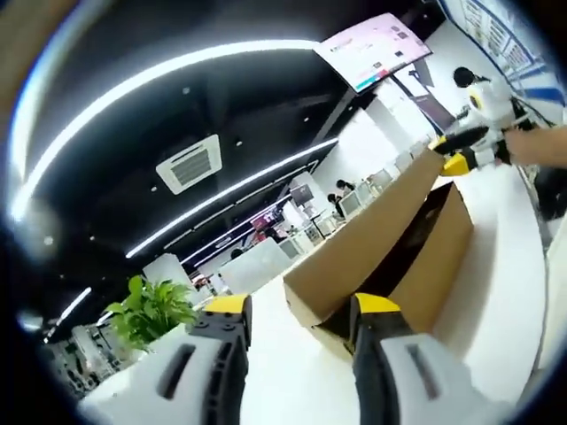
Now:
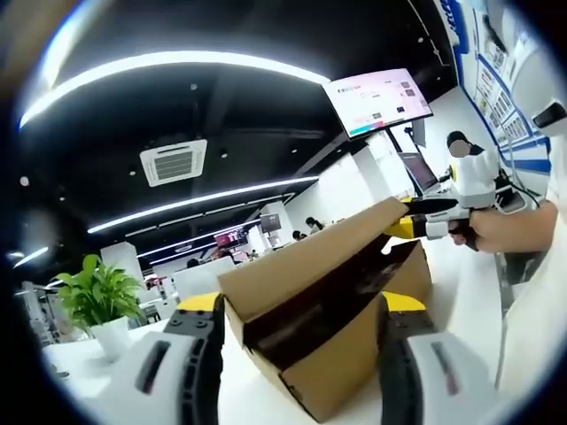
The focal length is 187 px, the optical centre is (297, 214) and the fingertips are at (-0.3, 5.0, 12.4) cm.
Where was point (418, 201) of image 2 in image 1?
[452, 138]
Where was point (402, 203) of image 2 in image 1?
[433, 150]
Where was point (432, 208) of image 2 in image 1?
[468, 141]
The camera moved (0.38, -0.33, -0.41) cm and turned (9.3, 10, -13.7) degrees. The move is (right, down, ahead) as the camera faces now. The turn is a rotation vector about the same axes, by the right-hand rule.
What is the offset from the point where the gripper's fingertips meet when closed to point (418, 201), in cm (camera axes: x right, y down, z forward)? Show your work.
In image 1: (452, 138)
Lens distortion: too large to triangulate
Estimated depth ~ 26.7 cm
Right of the camera ~ 20.4 cm
Down from the camera ~ -2.2 cm
From the fingertips = (right, down, depth) - fingertips = (20.4, -2.2, 26.7) - (-0.3, 5.0, 12.4) = (20.7, -7.2, 14.3) cm
Between the fingers? no
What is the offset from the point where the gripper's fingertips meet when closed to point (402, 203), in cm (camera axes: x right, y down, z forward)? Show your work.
In image 1: (433, 150)
Lens distortion: too large to triangulate
Estimated depth ~ 28.5 cm
Right of the camera ~ 18.1 cm
Down from the camera ~ -1.9 cm
From the fingertips = (right, down, depth) - fingertips = (18.1, -1.9, 28.5) - (-0.3, 5.0, 12.4) = (18.4, -6.9, 16.1) cm
Between the fingers? no
